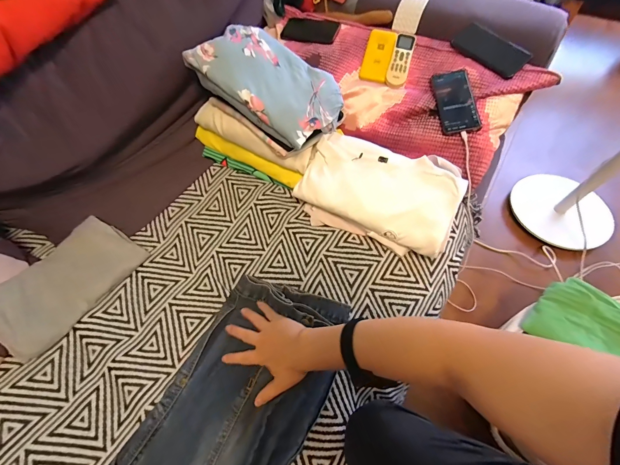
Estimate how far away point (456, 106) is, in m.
0.633
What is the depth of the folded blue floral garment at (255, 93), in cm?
60.5
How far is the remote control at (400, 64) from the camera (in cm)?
70.5
